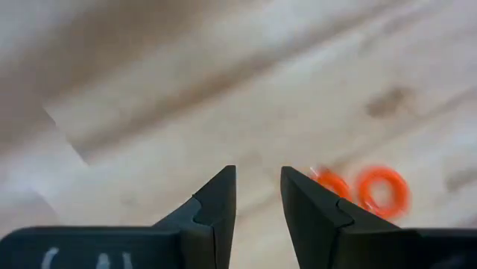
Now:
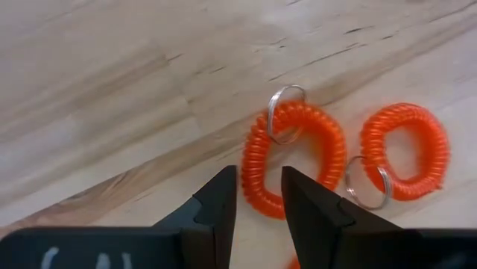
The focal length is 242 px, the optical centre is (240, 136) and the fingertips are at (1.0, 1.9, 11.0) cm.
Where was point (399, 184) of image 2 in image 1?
[379, 211]
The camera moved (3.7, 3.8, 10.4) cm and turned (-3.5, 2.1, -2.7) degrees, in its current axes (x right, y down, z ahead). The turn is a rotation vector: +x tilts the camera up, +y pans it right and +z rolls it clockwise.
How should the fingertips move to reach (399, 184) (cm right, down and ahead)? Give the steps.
Match in image 1: (379, 211)
Lens distortion: small
Without the rotation = (379, 211) rotated by (3.5, -2.1, 2.7) degrees = (362, 200)
Disparity in x = 362 - 399 = -37 px
Pixels from centre = 362 - 240 = 122 px
Depth = (focal length * move right - pixels from centre * move ahead) / disparity = (242 * 3.7 - 122 * 10.4) / (-37) = (895.4 - 1268.8) / (-37) = -373.4 / (-37) = 10.1 cm
Right of the camera = (x - centre x) * depth / focal length = (399 - 240) * 10.1 / 242 = 6.6 cm
Down from the camera = (y - centre y) * depth / focal length = (184 - 136) * 10.1 / 242 = 2.0 cm
From the fingertips = (right, down, depth) - fingertips = (6.6, 2.0, 10.1) - (1.0, 1.9, 11.0) = (5.6, 0.1, -0.9) cm
Between the fingers? no
